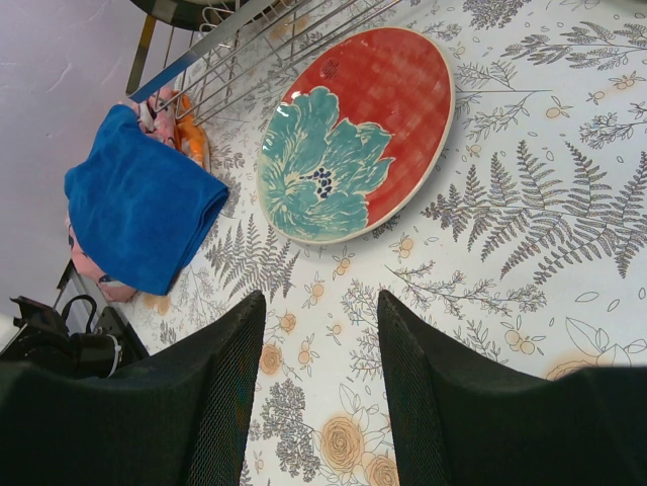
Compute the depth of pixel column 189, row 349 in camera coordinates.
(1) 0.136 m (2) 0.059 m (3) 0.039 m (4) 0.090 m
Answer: 4
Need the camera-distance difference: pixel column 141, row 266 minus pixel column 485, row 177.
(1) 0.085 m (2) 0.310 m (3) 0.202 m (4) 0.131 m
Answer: 3
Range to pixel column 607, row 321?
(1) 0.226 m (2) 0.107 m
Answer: 1
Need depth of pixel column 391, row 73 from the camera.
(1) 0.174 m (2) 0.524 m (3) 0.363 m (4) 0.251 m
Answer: 3
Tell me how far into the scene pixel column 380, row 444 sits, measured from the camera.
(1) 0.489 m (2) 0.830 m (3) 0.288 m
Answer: 3
